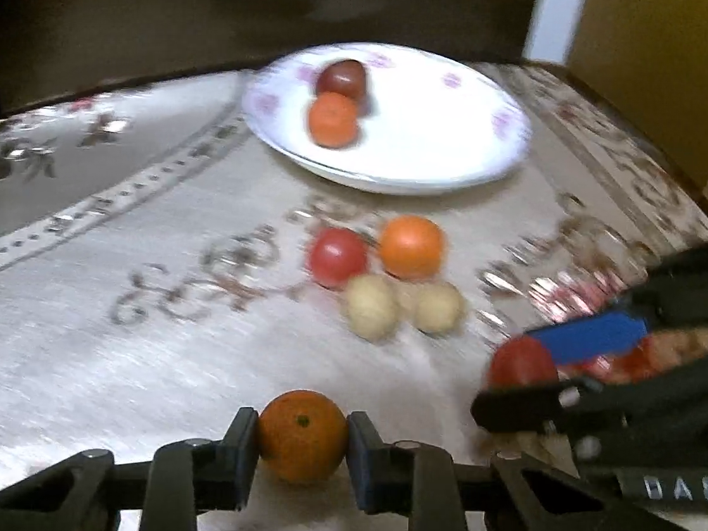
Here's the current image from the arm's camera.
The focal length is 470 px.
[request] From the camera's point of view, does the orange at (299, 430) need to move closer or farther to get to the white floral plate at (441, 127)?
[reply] farther
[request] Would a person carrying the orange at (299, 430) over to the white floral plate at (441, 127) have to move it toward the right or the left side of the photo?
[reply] right
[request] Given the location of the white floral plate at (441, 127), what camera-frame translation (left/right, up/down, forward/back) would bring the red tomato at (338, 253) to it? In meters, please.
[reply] 0.080 m to the right, 0.102 m up, 0.090 m forward
